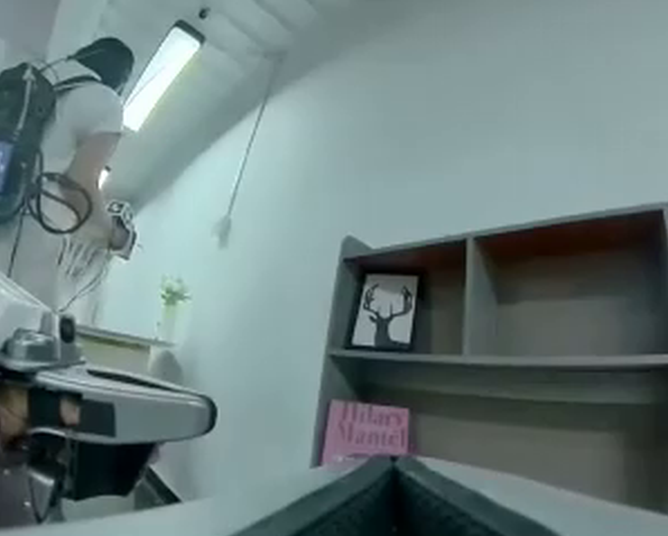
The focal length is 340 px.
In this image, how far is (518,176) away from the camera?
0.668m

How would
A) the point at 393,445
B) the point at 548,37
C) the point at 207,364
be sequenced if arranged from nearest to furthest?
1. the point at 393,445
2. the point at 548,37
3. the point at 207,364

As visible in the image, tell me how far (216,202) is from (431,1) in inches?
57.22

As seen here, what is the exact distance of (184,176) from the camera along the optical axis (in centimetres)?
262.0

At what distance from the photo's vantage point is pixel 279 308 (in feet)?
3.771

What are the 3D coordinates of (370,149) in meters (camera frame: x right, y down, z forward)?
(0.113, -0.387, 1.072)

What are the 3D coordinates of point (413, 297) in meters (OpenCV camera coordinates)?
(0.171, 0.063, 0.714)

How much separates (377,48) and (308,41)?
2.611 ft

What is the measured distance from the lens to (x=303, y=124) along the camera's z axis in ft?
4.808

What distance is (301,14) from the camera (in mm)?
1839

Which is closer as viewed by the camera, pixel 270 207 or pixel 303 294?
pixel 303 294

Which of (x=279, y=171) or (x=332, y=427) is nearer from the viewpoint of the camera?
(x=332, y=427)

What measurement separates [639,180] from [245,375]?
1.256m

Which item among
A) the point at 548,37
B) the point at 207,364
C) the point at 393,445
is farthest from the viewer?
the point at 207,364

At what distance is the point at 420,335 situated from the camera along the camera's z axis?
0.690 meters

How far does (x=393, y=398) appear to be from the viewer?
691 millimetres

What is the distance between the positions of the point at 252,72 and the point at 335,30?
35.61 inches

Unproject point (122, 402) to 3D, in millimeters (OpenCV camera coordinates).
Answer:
(-113, 68, 160)

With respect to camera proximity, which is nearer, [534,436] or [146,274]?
[534,436]

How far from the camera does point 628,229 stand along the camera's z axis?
396 mm

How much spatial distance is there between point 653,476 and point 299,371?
88.2 centimetres

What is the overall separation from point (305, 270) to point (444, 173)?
53.0 cm

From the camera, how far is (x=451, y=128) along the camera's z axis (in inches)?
33.68
